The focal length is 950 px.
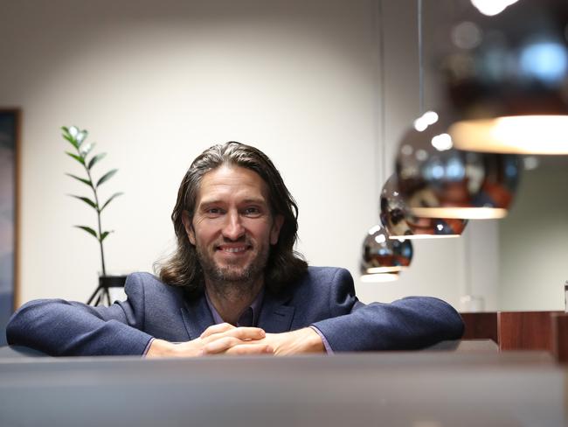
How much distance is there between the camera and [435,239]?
6.41 metres

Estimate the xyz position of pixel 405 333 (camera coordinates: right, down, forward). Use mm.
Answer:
(331, 326, 2592)

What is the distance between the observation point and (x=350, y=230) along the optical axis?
6.30 metres

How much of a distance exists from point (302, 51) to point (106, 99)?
1361 millimetres

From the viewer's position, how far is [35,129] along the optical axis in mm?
6391

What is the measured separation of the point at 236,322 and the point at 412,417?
79.5 inches

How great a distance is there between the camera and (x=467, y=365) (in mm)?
1120

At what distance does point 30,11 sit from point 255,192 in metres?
3.94

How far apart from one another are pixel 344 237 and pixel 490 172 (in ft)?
14.5

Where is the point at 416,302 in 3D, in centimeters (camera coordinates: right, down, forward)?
(38, 25, 272)

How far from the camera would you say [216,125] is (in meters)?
6.37

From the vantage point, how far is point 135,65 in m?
6.43

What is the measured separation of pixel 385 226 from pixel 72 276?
3635mm

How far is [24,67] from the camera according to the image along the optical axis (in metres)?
6.44

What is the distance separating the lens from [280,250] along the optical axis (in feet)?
10.7

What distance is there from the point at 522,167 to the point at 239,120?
446cm

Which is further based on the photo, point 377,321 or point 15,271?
point 15,271

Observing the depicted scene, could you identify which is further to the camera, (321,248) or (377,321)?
(321,248)

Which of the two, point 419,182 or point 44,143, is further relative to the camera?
point 44,143

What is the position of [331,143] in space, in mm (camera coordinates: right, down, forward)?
(318, -469, 6367)

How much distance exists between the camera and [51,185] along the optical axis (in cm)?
634

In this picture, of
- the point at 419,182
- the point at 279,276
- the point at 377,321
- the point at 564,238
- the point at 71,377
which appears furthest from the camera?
the point at 564,238

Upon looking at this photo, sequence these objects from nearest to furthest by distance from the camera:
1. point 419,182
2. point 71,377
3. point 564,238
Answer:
point 71,377, point 419,182, point 564,238
